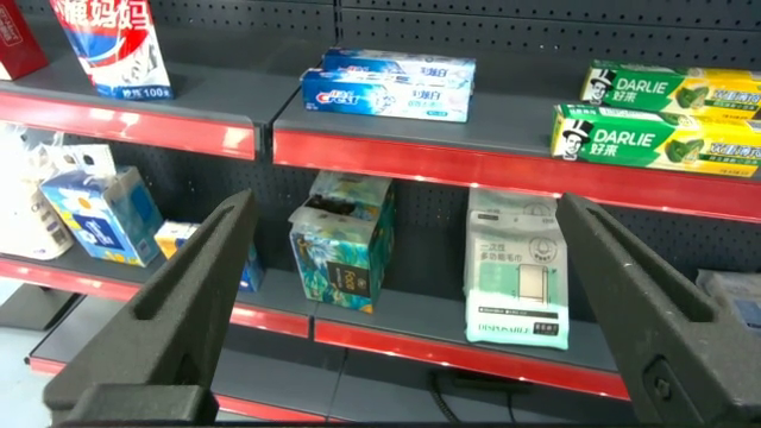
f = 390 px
Width across the blue-white boxes at pixel (x=387, y=87), please. 4.7 cm
The blue-white boxes at pixel (x=387, y=87) length? 19.5 cm
Can you tell how far the blue-white boxes at pixel (x=387, y=87) is from the camera? 44.6 cm
